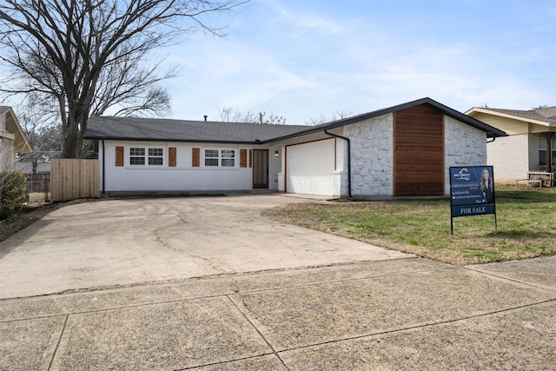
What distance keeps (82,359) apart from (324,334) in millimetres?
1714

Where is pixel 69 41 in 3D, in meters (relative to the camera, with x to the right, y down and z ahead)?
(-10.18, -7.03, 19.19)

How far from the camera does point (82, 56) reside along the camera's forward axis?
20547mm

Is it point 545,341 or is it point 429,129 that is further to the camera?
point 429,129

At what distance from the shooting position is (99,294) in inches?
159

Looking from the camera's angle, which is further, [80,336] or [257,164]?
[257,164]

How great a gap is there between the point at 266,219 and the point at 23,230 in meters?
5.50

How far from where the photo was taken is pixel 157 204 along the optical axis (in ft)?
47.7

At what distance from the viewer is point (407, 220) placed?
9719 mm

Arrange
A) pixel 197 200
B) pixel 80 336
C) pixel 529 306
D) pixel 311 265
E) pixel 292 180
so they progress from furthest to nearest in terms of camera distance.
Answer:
pixel 292 180 → pixel 197 200 → pixel 311 265 → pixel 529 306 → pixel 80 336

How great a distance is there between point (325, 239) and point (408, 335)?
425 cm

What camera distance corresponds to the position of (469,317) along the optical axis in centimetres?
340

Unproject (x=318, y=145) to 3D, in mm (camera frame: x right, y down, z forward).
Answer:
(1845, -1825, 17984)

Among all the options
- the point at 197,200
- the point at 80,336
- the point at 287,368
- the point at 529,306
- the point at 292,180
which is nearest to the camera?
the point at 287,368

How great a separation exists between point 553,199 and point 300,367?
1624 centimetres

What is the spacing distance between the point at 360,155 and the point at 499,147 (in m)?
12.7

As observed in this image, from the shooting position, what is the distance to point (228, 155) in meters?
22.6

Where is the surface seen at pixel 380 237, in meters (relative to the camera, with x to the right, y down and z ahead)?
(1.92, 0.97, 7.34)

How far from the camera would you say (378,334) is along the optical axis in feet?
10.1

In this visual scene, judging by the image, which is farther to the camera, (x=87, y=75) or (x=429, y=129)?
(x=87, y=75)

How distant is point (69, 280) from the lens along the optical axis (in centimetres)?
455

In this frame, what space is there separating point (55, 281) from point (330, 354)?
3.42 metres

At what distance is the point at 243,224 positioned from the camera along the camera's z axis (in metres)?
9.21
